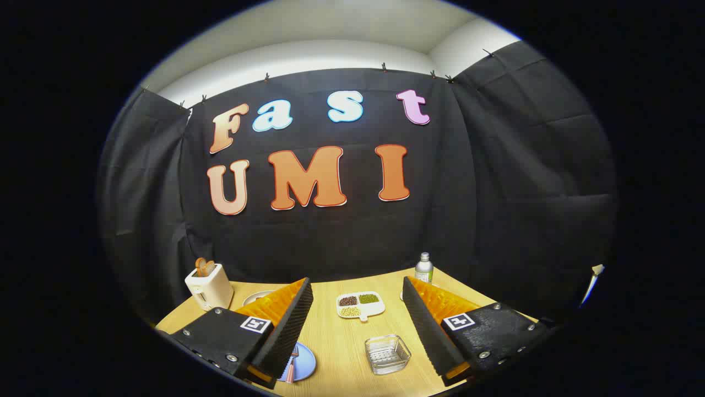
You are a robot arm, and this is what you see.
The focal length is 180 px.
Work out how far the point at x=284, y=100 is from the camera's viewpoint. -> ~28.7 inches
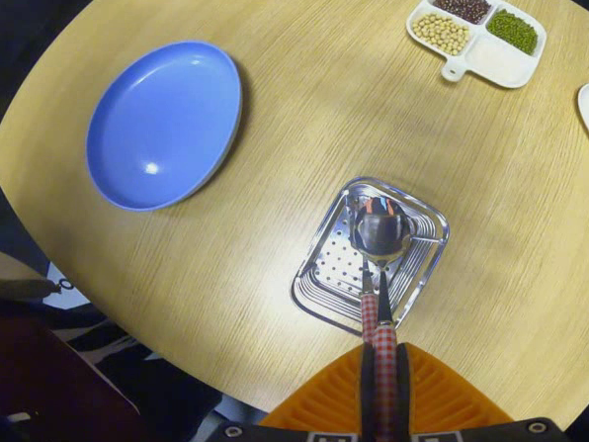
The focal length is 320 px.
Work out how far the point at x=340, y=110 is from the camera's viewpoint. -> ~11.7 inches
